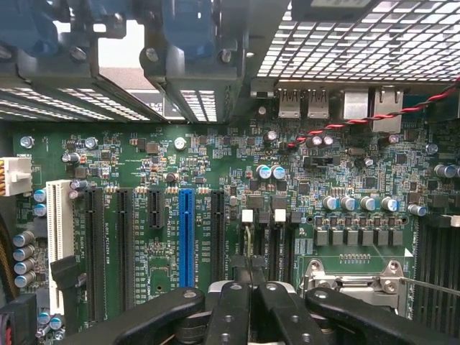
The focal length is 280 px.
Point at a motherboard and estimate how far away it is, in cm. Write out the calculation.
Location: (154, 205)
Endpoints: (17, 227), (424, 215)
Apparent size = sqrt((424 - 17)^2 + (227 - 215)^2) = 407 px
Physical size ≈ 27.3 cm
Depth = focal length * physical size / apparent size = 280 * 27.3 / 407 = 18.8 cm
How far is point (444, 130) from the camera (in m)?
0.19
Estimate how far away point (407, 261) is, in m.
0.20
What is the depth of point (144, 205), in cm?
19.0
